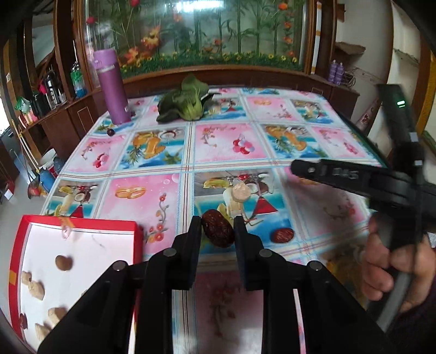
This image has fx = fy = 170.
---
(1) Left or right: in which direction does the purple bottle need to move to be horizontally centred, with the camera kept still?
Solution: right
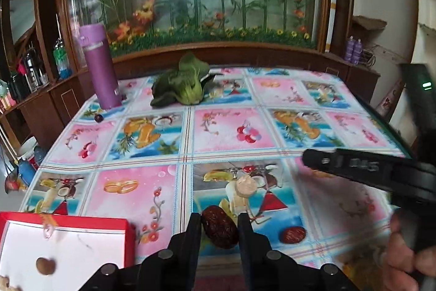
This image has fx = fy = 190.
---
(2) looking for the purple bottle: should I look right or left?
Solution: left
